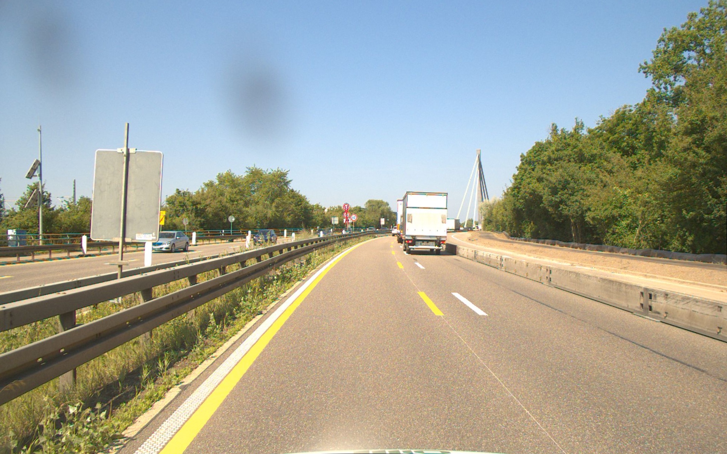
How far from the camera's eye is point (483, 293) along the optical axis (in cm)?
1441

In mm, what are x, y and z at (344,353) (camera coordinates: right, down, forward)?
(-294, 1476, 7296)

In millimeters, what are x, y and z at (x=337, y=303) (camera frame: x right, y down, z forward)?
(-629, 1495, 11884)

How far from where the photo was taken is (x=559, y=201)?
48045 mm

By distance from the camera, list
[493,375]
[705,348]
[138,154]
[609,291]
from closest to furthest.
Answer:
[493,375] → [705,348] → [138,154] → [609,291]

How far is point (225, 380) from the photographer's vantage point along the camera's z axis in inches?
239

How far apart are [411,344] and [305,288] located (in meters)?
7.14

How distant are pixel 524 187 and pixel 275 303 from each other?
45.8m

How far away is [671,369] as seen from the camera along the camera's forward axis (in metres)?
6.70

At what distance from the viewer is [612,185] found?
4242 centimetres

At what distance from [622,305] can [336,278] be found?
8.37 m

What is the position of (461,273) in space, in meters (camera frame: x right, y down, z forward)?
(3.08, 1.60, 20.41)

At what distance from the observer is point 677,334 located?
8.96 meters

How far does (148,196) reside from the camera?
11.3 metres

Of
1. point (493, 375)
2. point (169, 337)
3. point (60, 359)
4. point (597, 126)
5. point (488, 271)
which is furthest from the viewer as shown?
point (597, 126)

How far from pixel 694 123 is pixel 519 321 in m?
21.2

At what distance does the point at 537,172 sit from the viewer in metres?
53.4

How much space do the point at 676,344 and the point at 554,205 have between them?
4181 centimetres

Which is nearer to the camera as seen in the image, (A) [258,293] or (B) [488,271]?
(A) [258,293]

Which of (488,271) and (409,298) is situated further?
(488,271)

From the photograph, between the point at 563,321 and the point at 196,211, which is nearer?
the point at 563,321

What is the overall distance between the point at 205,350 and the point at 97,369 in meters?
1.20

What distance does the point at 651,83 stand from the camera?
153 ft
